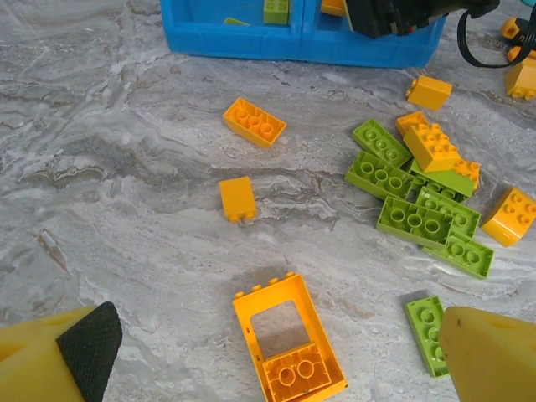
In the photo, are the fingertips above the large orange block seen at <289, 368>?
yes
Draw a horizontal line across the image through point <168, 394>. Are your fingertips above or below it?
above
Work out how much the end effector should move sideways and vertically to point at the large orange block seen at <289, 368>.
0.011 metres right, 0.162 metres down
